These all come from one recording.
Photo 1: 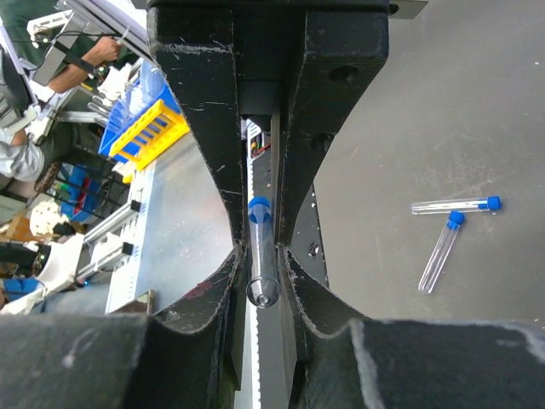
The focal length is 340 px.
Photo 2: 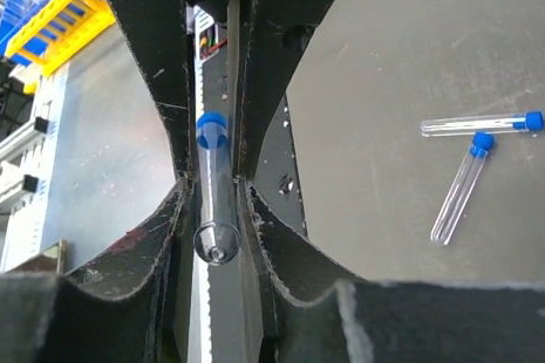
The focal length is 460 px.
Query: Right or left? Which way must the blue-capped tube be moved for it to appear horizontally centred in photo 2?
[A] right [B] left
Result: [B]
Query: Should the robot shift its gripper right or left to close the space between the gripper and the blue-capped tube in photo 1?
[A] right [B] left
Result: [A]
